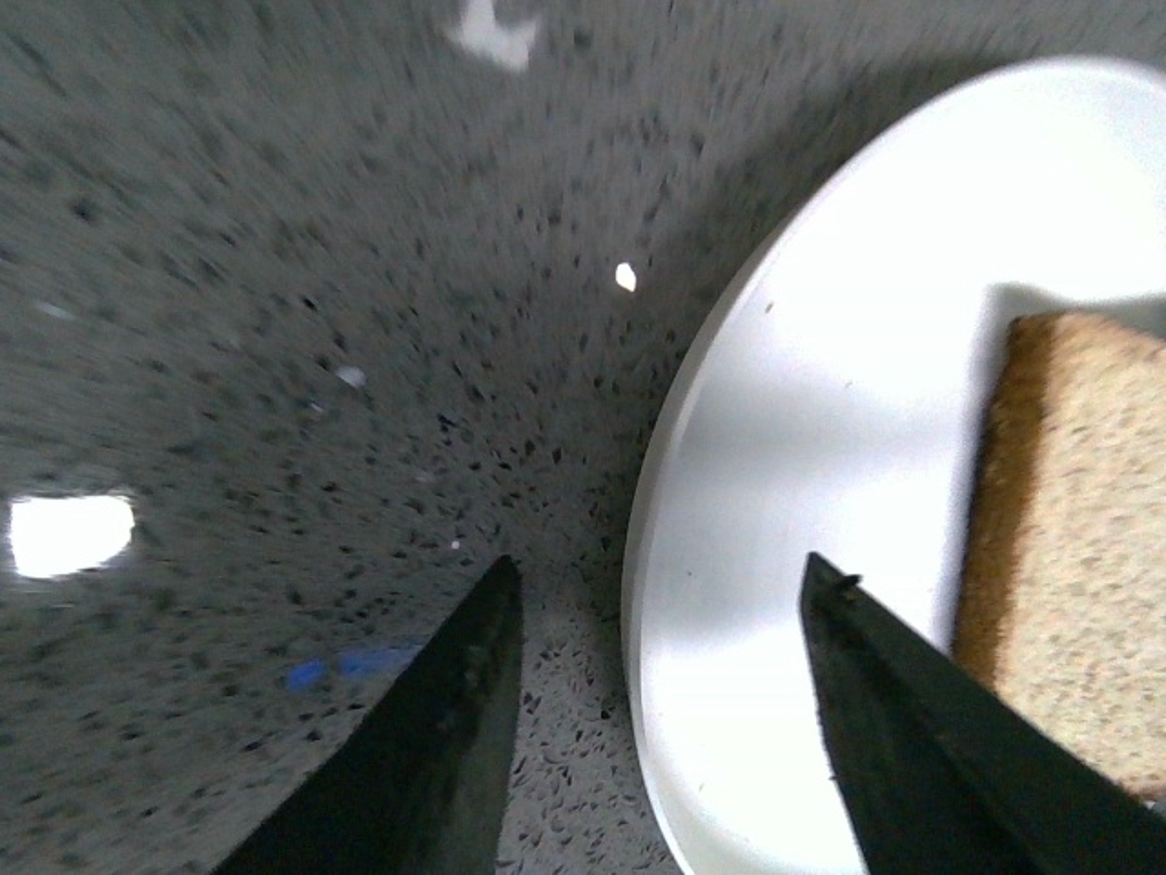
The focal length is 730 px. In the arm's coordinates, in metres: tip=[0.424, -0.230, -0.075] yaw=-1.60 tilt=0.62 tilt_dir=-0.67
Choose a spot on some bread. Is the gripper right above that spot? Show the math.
Bread: pixel (1063, 597)
Going straight down, the gripper lands at: (580, 548)
Offset right in the image ≈ 0.101 m
Offset up in the image ≈ -0.012 m
Image right, in the arm's axes = (cos(yaw), sin(yaw)) = (cos(-1.60), sin(-1.60)) = (-0.029, -1.000)
Image up, in the arm's axes = (-sin(yaw), cos(yaw)) = (1.000, -0.029)
Move = offset right · image right + offset up · image up = 0.101 · (-0.029, -1.000) + (-0.012) · (1.000, -0.029) = (-0.015, -0.101) m
New position = tip + move = (0.424, -0.230) + (-0.015, -0.101) = (0.409, -0.331) m
Distance to move = √((-0.015)² + (-0.101)²) = 0.102 m
Lined up (within 0.02 m)? 0.102 ≥ 0.02, so no
